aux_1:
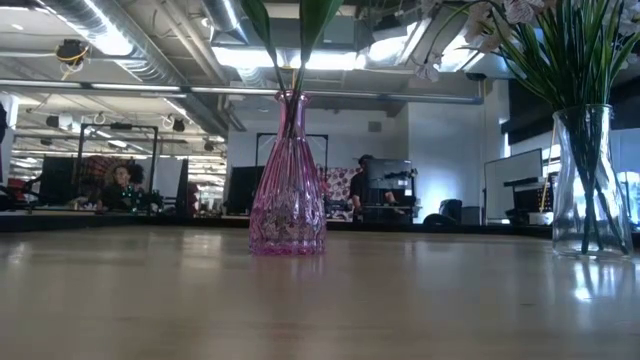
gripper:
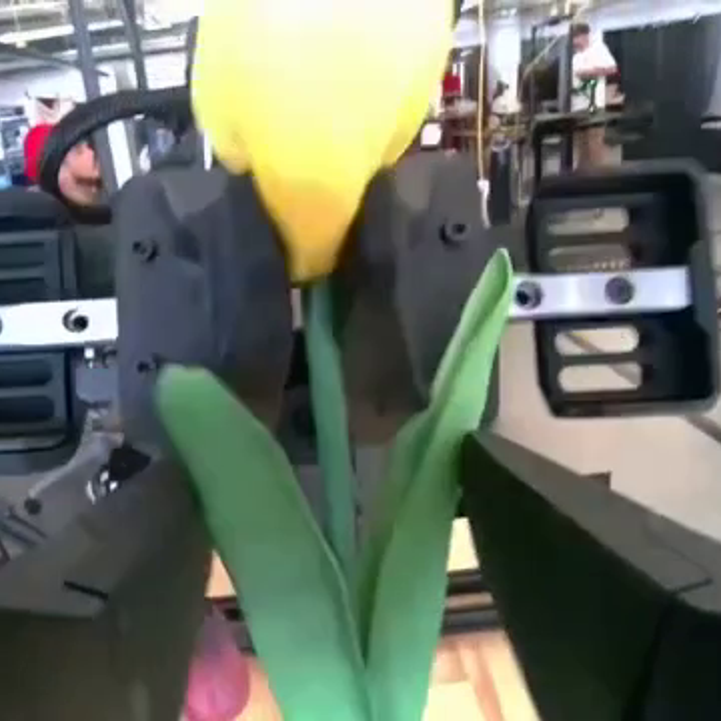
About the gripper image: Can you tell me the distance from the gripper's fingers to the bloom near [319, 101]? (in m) 0.058 m
